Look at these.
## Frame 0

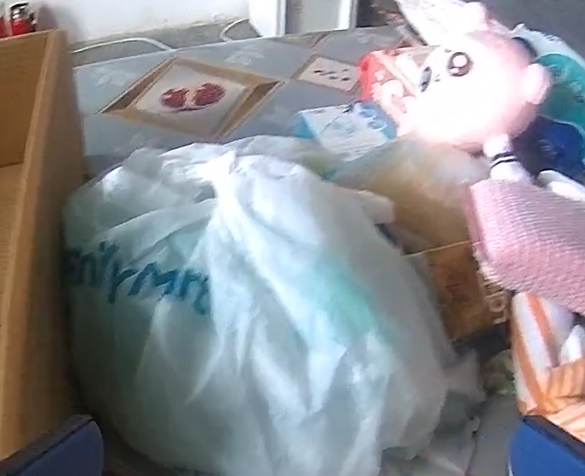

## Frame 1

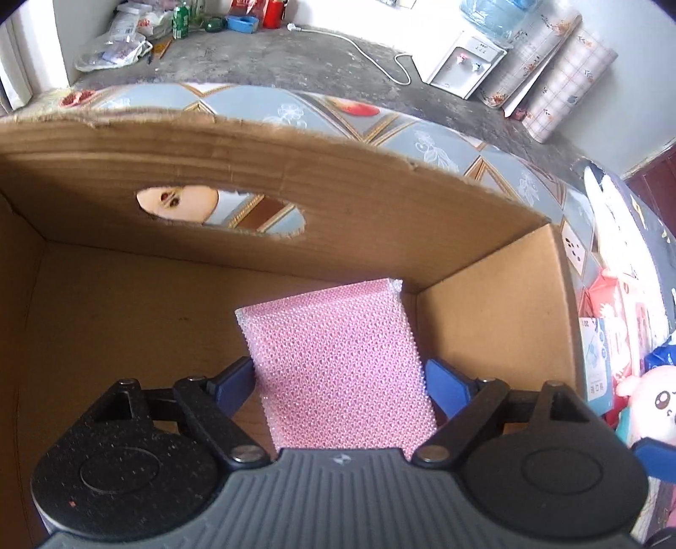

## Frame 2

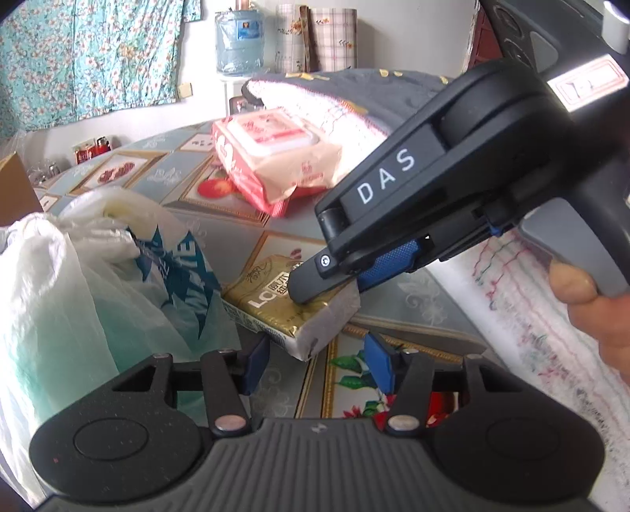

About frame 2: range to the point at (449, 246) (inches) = 5.8
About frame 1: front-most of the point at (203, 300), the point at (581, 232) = point at (203, 300)
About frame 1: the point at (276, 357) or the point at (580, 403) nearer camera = point at (580, 403)
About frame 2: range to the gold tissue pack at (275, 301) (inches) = 6.5
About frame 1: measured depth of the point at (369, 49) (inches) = 46.3
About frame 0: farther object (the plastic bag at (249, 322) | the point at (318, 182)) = point at (318, 182)
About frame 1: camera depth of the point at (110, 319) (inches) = 6.4
